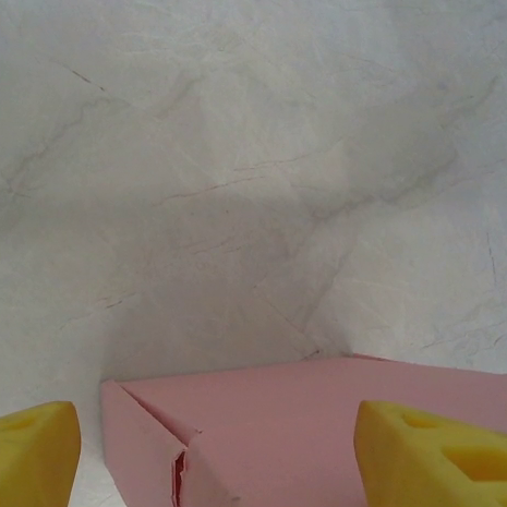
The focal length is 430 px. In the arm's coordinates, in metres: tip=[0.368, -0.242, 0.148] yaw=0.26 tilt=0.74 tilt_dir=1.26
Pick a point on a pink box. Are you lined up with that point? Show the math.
Pink box: at (246, 446)
Where the gripper would land if lowered straight down: (97, 373)
Gap right in the image ≈ 0.020 m
Gap up in the image ≈ -0.011 m
Image right, in the arm's axes = (cos(yaw), sin(yaw)) = (cos(0.26), sin(0.26)) = (0.966, 0.257)
Image up, in the arm's axes = (-sin(yaw), cos(yaw)) = (-0.257, 0.966)
Move = gap right × image right + gap up × image up = 0.020 × (0.966, 0.257) + (-0.011) × (-0.257, 0.966) = (0.022, -0.005) m
Target = tip + move = (0.368, -0.242) + (0.022, -0.005) = (0.390, -0.247) m
Length of the move = √(0.022² + (-0.005)²) = 0.023 m
Lined up (within 0.02 m)? 0.023 ≥ 0.02, so no
